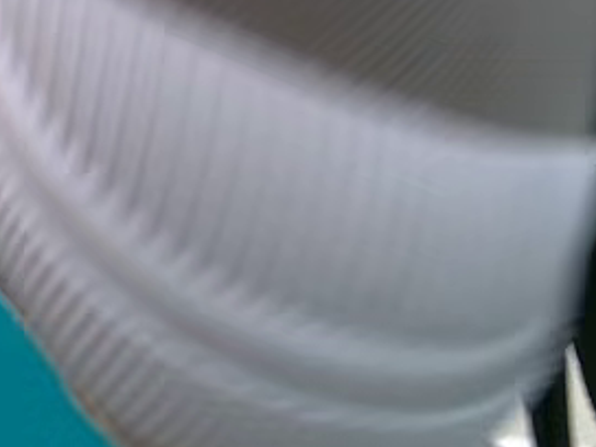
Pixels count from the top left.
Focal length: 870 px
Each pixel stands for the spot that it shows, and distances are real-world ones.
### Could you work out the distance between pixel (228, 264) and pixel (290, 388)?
0.5 inches

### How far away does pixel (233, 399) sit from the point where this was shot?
3.3 inches

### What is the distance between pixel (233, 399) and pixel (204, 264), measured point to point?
0.6 inches

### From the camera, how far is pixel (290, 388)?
3.3 inches

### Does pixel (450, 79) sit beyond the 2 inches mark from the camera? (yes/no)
yes

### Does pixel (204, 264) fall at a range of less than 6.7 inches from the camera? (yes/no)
yes

